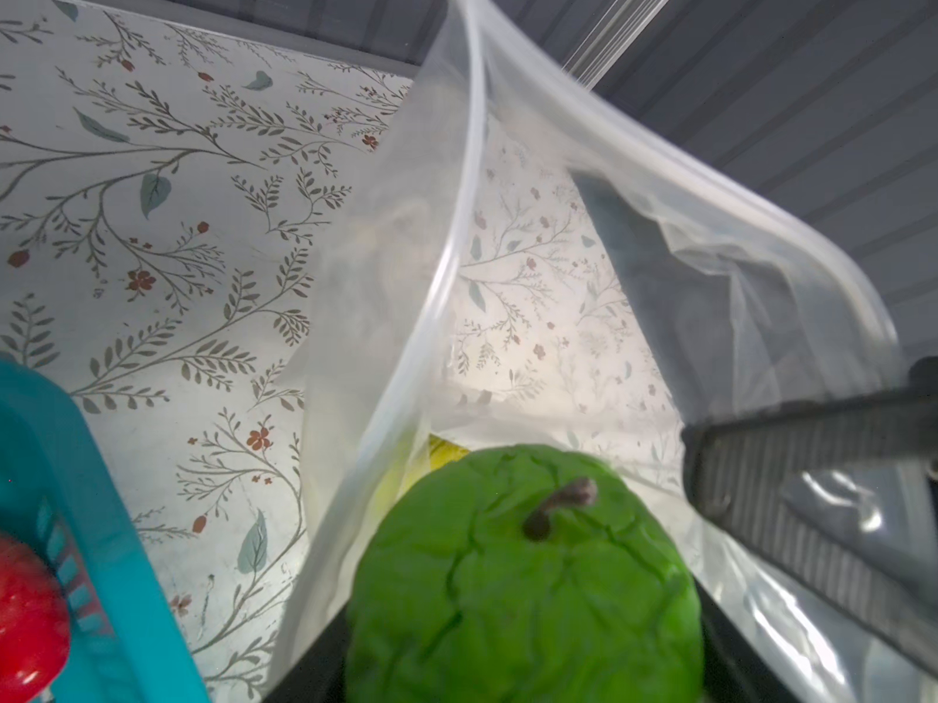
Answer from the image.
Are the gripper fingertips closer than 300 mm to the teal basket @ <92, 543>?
Yes
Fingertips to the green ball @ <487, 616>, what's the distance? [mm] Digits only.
38
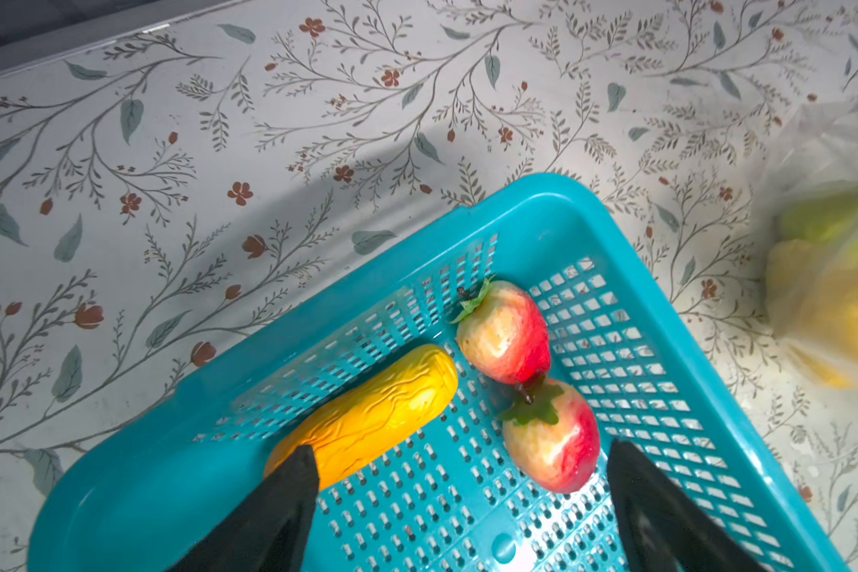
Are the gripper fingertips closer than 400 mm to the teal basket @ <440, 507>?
Yes
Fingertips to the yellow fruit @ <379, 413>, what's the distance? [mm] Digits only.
118
